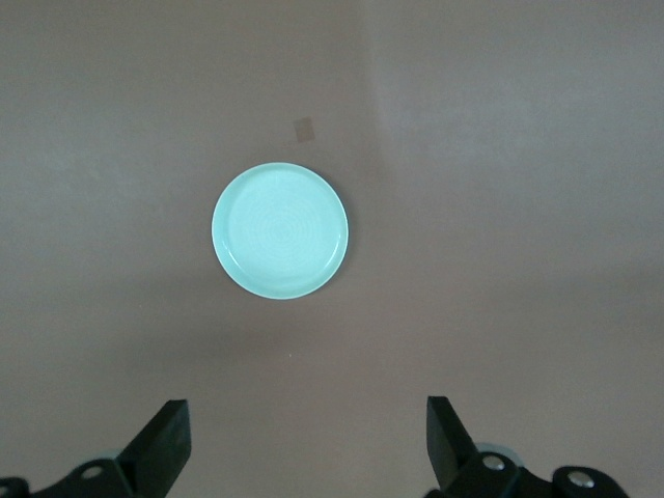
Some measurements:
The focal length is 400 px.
**The spot at (521, 380) — depth?**
around 0.582 m

**Depth of the spot at (589, 136) from the viewer?**
around 0.529 m

**What's the range from the camera to the spot at (304, 119)?**
around 0.536 m

